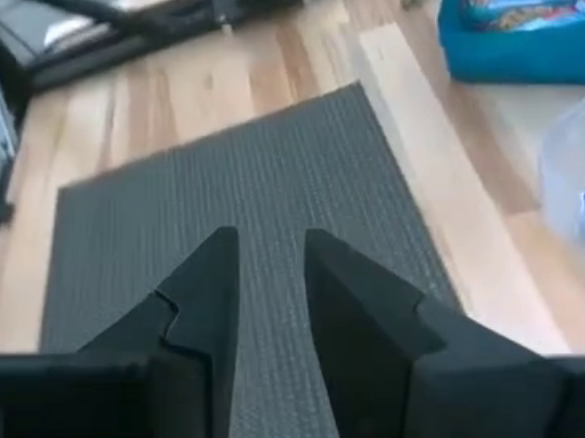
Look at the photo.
To get my fingers lined up with the teal bin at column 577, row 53, which way and how far do I move sideways?
Right: 27.5 cm.
Robot, how far forward along the gripper's pointing direction is the teal bin from your fingertips?
32.4 cm.
